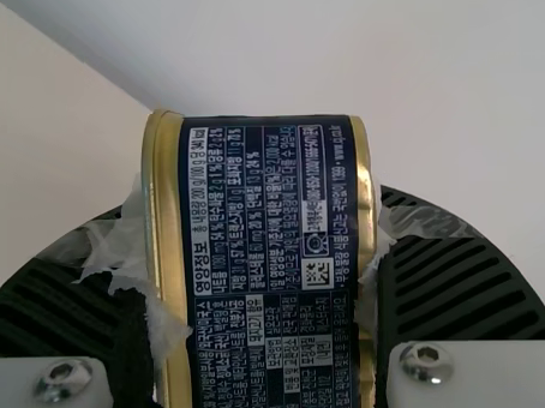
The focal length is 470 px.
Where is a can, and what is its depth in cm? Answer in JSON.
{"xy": [259, 202], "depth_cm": 9.8}
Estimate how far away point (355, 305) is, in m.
0.10
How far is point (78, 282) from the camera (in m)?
0.09
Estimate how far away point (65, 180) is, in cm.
39.8
